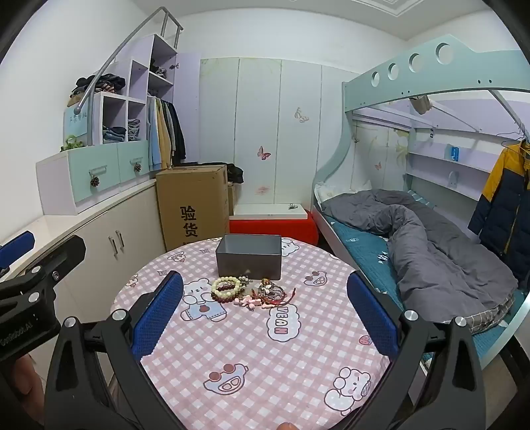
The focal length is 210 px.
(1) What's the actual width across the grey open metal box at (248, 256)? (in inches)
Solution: approx. 5.6 inches
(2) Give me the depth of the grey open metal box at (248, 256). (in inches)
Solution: approx. 16.9 inches
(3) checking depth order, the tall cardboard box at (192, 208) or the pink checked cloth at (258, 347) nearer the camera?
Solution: the pink checked cloth
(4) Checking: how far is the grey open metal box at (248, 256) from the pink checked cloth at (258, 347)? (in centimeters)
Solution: approx. 19.8 centimeters
